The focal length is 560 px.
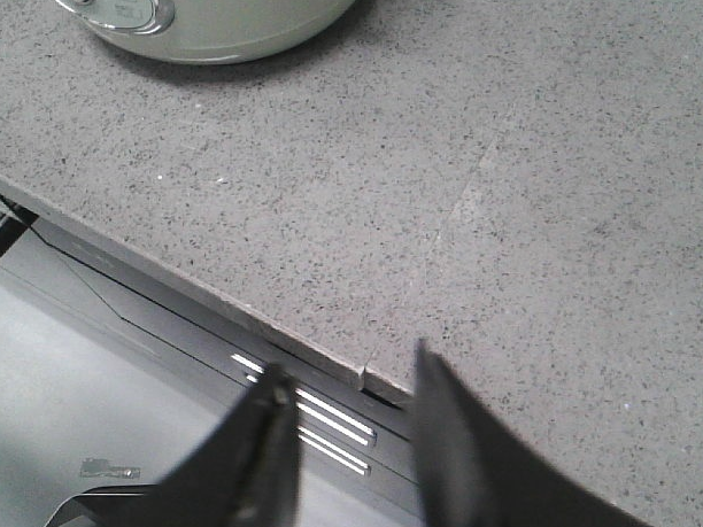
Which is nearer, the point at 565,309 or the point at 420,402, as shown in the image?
the point at 420,402

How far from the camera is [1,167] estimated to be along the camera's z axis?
0.370 metres

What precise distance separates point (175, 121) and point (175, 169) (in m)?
0.041

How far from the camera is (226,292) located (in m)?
0.329

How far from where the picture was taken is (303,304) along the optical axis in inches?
12.84

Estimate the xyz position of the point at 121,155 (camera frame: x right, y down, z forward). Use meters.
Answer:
(-0.153, -0.072, 0.374)

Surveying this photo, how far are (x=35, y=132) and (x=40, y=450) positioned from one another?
961 millimetres

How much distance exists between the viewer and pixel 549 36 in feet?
1.387

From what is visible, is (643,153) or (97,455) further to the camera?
(97,455)

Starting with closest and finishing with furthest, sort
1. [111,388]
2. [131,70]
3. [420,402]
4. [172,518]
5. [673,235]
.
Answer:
[172,518] → [420,402] → [673,235] → [131,70] → [111,388]

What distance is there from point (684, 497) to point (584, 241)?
0.468 feet

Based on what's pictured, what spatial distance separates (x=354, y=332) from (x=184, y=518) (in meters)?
0.255

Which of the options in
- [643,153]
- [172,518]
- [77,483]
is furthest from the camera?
[77,483]

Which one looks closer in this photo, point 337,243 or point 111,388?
point 337,243

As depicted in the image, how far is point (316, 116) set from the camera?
0.389 m

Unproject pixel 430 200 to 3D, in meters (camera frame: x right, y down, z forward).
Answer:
(0.050, -0.040, 0.357)

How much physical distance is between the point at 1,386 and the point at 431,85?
3.853 ft

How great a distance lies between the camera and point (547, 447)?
0.955 feet

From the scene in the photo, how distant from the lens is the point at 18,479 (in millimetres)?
1103

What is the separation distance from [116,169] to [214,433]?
32.5cm

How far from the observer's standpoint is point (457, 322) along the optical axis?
0.321 meters

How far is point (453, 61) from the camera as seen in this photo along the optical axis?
1.352ft

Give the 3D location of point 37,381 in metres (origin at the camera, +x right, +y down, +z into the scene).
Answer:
(-0.658, 0.247, 1.192)
